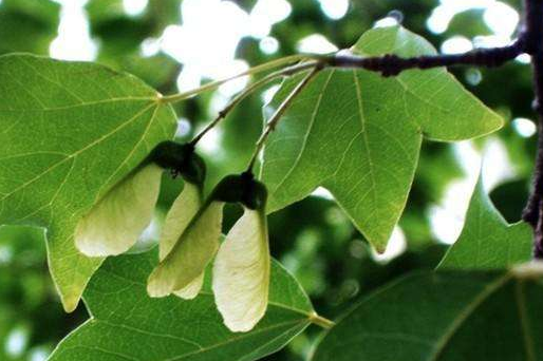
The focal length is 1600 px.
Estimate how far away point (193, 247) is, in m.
0.261
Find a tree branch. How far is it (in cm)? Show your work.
Location: (430, 60)
Edge pixels: (326, 64), (523, 52)
Apparent size = √((523 - 326)² + (64 - 52)²) = 197 px
Real size ≈ 3.2 cm
Distance = focal length · real size / apparent size = 1600 · 3.2 / 197 = 26.0 cm
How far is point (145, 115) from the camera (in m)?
0.286
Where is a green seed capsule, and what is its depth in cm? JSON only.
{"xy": [242, 191], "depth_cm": 26.6}
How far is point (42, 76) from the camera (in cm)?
27.7
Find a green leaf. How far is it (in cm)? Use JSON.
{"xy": [145, 349], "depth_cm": 28.0}
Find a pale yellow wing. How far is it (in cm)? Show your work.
Location: (243, 272)
Edge pixels: (237, 330), (250, 210)
Apparent size = √((250 - 237)² + (330 - 210)²) = 121 px
Real size ≈ 2.0 cm
Distance = focal length · real size / apparent size = 1600 · 2.0 / 121 = 26.4 cm
